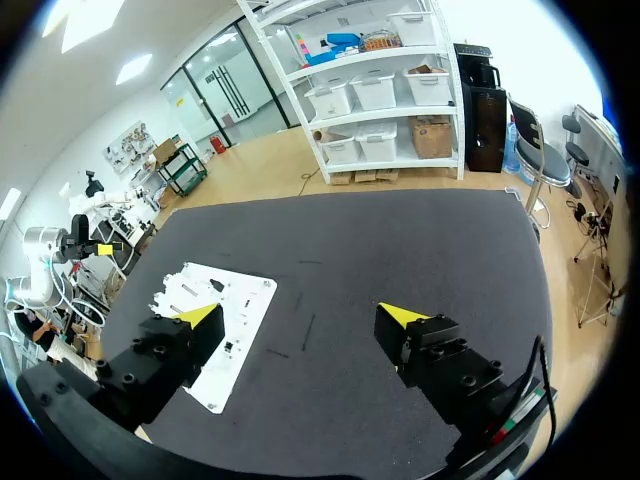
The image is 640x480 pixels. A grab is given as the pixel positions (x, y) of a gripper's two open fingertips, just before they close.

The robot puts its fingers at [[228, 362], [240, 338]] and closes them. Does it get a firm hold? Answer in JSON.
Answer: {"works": true}

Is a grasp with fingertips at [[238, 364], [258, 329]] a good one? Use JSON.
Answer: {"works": false, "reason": "misses"}

